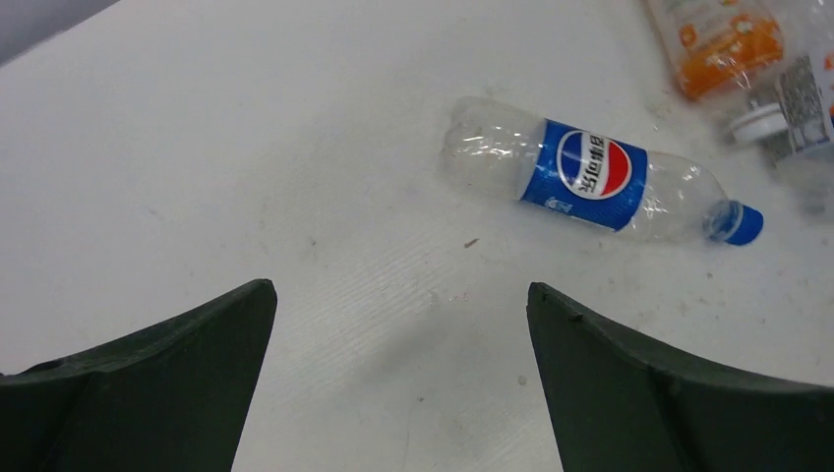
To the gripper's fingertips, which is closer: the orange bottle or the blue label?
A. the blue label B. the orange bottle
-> A
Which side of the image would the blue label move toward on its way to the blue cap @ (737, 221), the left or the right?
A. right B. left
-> A
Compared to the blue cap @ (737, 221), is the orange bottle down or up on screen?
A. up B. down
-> A
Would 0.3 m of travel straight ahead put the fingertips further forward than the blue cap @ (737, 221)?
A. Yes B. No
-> A
